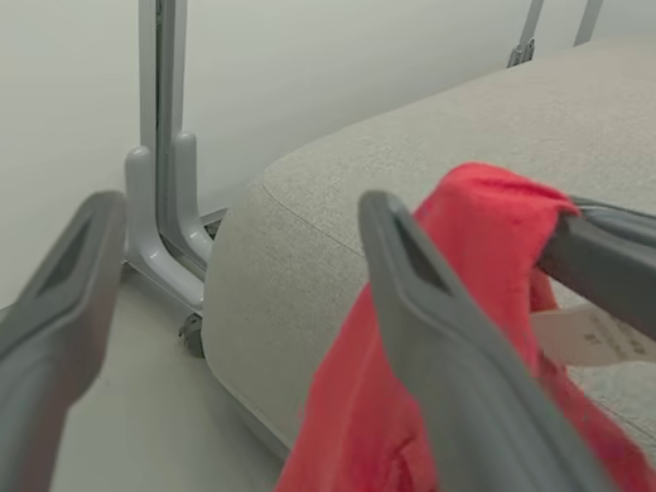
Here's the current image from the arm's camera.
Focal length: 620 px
distance camera to point (182,483) (cm)	69.8
point (129,434)–point (421,78) distance (cm)	92.3
depth to point (345,62) (cm)	107.0
